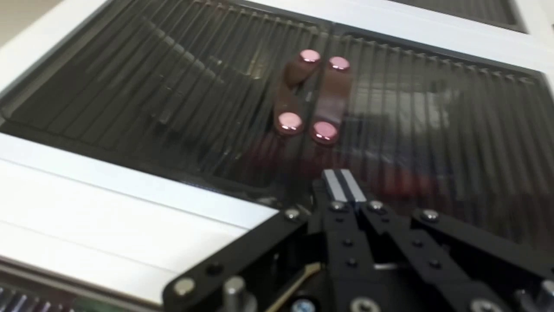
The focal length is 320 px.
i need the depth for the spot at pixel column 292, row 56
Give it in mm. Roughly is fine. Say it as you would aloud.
Two hundred seventy-three millimetres
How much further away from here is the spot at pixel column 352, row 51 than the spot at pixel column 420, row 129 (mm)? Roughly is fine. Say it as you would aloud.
Fifty millimetres
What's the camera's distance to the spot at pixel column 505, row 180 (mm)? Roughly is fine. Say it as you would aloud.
Two hundred fourteen millimetres
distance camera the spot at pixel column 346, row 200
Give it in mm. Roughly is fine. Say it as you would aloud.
One hundred thirty-nine millimetres
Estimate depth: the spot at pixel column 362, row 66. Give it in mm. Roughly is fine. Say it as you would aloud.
Two hundred seventy-four millimetres
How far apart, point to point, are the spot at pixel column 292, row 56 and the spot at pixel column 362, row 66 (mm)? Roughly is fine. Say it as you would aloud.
Sixty-one millimetres
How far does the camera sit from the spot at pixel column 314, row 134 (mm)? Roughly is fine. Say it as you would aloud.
Two hundred nineteen millimetres
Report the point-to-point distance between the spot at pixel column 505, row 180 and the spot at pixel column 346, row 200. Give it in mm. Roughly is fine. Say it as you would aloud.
One hundred forty-four millimetres
